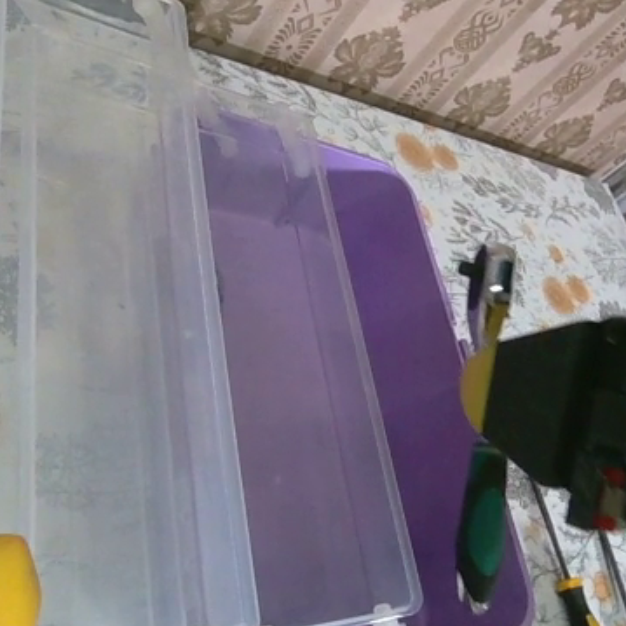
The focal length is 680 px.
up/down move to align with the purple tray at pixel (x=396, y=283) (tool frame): down by 9 centimeters
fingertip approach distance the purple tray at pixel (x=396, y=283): 30 centimeters
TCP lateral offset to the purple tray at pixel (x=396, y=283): right by 2 centimeters
